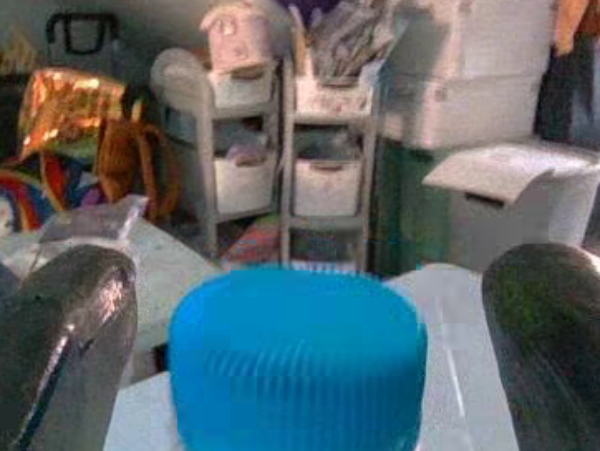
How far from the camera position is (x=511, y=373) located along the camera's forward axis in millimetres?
90

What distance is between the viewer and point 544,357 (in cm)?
8.0

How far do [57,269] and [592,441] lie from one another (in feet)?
0.199

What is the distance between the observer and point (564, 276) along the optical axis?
0.279 ft

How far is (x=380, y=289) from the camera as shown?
3.28 inches

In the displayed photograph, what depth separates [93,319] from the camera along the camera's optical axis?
7.2 cm

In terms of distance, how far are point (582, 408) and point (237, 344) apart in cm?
3.7

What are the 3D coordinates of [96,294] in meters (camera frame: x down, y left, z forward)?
(0.008, 0.023, 0.073)

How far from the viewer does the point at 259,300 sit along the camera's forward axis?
3.18 inches

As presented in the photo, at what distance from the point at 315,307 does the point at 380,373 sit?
0.013 metres

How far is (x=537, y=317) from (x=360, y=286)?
2.1cm

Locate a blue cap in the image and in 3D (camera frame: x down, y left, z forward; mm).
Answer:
[294,377], at (16, 1, 69)

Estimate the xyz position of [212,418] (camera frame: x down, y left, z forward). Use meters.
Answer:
(0.021, 0.010, 0.072)

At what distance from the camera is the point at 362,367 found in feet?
0.229

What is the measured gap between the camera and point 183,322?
0.076 metres
